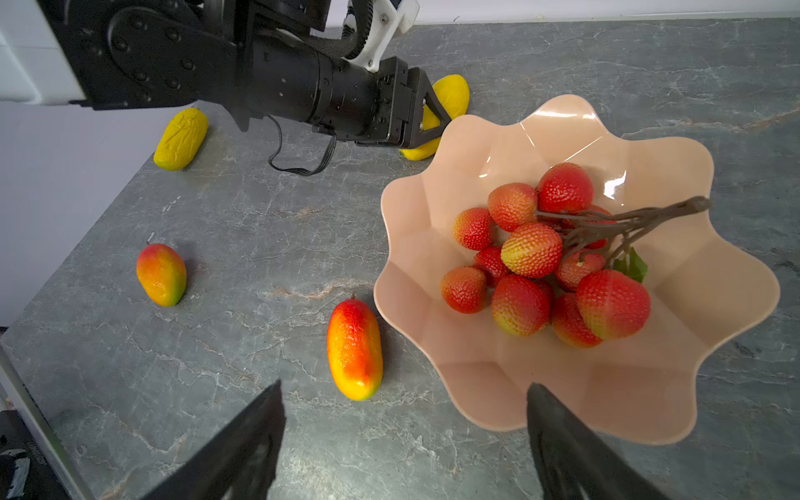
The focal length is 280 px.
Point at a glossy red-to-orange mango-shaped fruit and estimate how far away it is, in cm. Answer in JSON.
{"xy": [354, 336], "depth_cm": 23.5}
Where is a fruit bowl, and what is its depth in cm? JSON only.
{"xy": [623, 384], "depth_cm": 17.4}
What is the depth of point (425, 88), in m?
0.262
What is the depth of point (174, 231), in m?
0.429
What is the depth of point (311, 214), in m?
0.365
